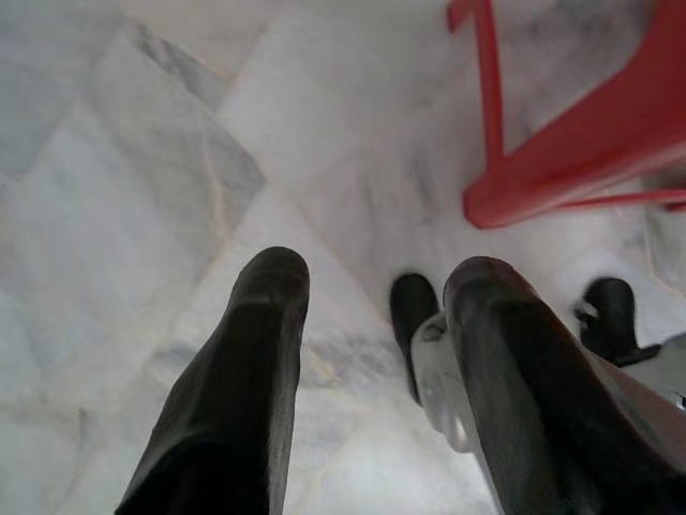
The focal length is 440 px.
the point at (330, 89) depth estimate = 0.642 metres.
distance camera to the marble floor located at (128, 216) = 0.666 metres.
the point at (165, 206) range from camera = 0.662 metres.
viewer distance to the point at (261, 29) = 0.644 metres.
